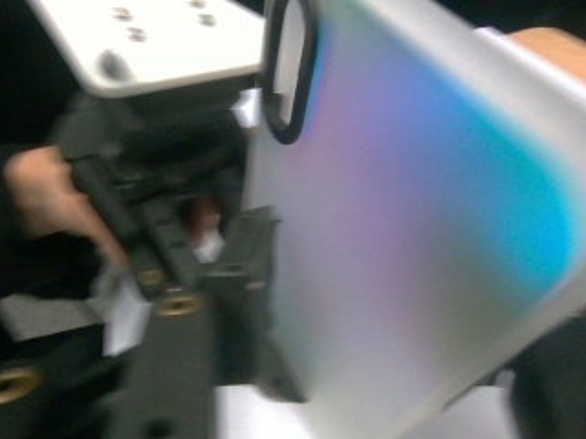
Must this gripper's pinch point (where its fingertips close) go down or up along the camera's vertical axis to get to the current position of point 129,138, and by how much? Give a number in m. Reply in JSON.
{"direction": "up", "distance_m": 0.036}

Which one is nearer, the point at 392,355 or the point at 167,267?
the point at 392,355

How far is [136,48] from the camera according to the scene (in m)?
0.110

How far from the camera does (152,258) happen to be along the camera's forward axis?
0.484ft

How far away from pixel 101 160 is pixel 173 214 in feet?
0.107

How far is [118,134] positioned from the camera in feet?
0.482

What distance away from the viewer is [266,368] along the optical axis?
137mm

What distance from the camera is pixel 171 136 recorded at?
155mm

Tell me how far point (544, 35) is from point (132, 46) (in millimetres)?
597

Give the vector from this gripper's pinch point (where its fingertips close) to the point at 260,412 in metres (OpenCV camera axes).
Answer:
(-0.032, 0.111, 0.130)

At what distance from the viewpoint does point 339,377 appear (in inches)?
4.72

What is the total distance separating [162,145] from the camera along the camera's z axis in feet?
0.511

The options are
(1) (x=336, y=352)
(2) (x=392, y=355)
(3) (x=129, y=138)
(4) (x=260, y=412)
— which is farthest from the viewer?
(4) (x=260, y=412)

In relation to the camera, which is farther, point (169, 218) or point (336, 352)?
point (169, 218)

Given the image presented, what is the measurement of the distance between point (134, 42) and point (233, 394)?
0.699 feet

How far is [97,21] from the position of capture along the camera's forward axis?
4.35 inches

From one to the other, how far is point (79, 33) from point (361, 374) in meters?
0.120

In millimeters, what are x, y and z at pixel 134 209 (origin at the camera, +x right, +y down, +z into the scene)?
(-58, -4, 148)

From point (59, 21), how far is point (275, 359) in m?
0.120

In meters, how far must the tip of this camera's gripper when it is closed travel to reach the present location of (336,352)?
0.033

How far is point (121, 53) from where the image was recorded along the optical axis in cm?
10.8

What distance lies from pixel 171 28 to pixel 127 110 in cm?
3.9

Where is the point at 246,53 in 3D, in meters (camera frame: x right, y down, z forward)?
(-0.014, -0.048, 0.116)

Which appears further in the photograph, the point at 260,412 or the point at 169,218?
the point at 260,412

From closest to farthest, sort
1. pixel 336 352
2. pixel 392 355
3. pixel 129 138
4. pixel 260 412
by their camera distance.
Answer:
pixel 392 355 → pixel 336 352 → pixel 129 138 → pixel 260 412

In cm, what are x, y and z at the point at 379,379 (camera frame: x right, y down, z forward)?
(2.3, 4.2, 10.4)
